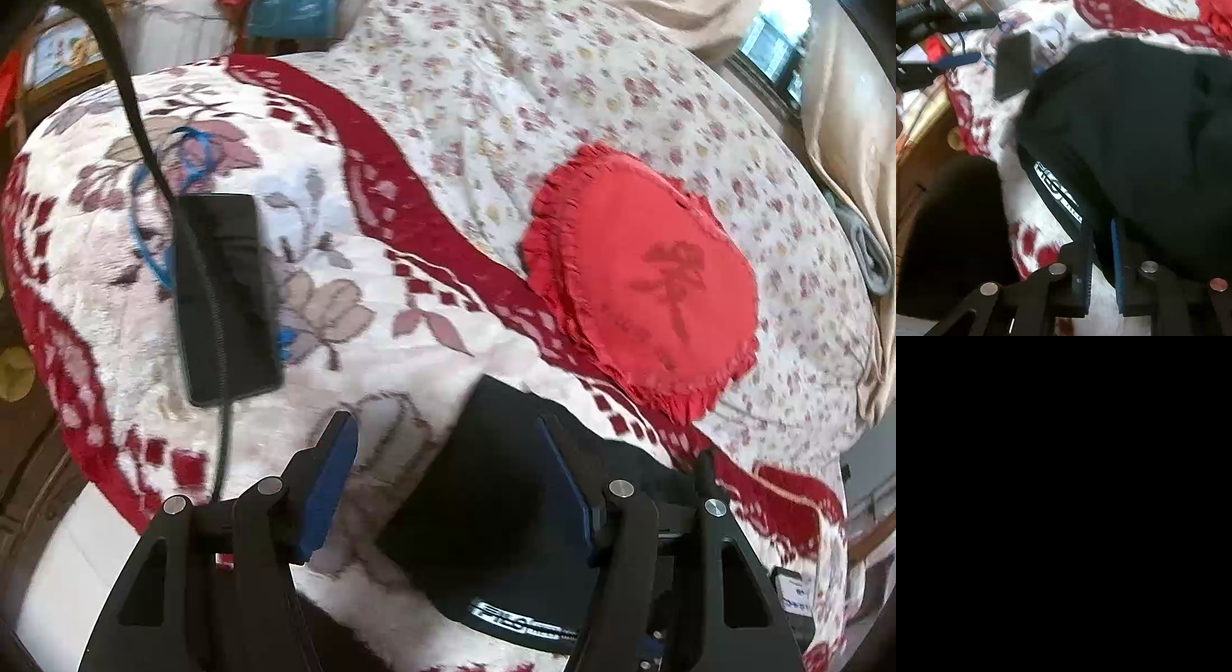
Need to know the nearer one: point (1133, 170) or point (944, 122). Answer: point (1133, 170)
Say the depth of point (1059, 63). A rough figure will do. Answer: 0.21 m
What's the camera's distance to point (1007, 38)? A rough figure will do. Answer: 0.40 m
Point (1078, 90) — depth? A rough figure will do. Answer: 0.16 m
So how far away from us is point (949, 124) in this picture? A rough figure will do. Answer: 0.61 m
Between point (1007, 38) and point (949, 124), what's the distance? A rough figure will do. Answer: 0.34 m
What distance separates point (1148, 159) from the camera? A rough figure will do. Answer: 0.11 m
